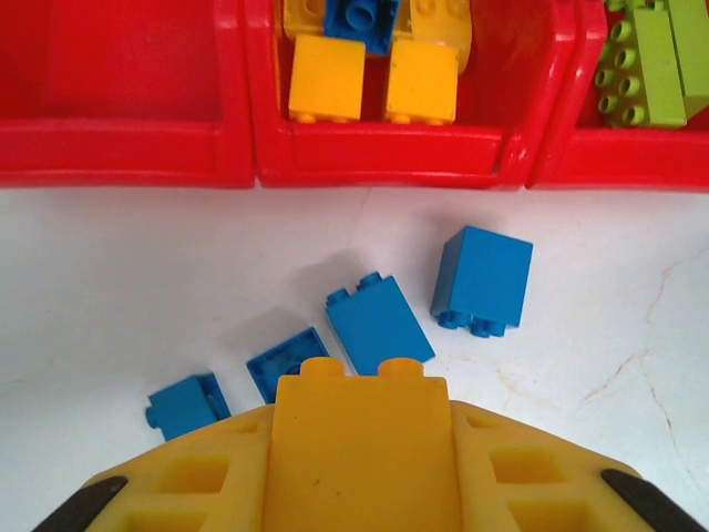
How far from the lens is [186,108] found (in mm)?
220

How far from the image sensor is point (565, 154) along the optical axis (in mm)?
188

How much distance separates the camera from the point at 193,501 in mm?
58

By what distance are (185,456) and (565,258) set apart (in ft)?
0.690

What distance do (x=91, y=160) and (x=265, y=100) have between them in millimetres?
77

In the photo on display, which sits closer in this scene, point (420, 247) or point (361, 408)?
point (361, 408)

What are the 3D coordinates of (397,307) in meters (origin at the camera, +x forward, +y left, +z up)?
(0.181, -0.017, -0.017)

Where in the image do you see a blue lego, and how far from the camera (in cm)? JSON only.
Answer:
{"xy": [360, 17], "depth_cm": 19.7}

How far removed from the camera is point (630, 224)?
233 mm

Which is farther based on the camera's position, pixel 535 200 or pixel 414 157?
pixel 535 200

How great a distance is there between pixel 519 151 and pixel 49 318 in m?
0.223

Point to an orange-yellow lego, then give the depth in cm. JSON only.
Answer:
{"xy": [360, 466], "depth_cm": 6.9}

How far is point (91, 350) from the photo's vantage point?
196 millimetres

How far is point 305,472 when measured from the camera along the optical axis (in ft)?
0.224

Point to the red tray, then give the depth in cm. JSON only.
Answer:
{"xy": [377, 166], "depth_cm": 18.9}

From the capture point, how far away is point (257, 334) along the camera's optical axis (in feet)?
0.669

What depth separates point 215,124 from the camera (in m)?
0.172

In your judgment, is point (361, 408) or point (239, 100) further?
point (239, 100)

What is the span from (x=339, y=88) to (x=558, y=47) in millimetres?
90

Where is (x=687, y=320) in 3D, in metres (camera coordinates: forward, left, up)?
(0.225, -0.173, -0.029)
